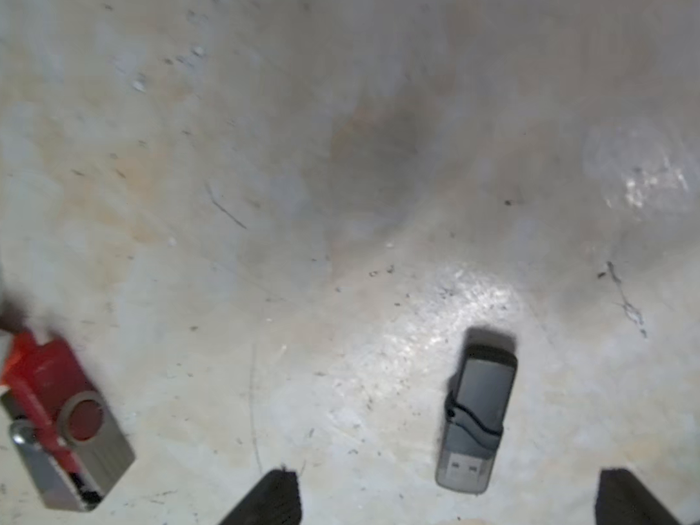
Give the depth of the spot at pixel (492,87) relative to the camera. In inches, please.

4.2 inches from the camera.

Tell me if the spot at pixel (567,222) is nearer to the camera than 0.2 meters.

yes

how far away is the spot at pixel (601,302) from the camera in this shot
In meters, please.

It's 0.119 meters away.

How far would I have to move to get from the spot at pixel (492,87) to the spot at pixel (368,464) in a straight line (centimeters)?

I get 13.0 centimeters.

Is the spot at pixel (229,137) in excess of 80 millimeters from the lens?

yes

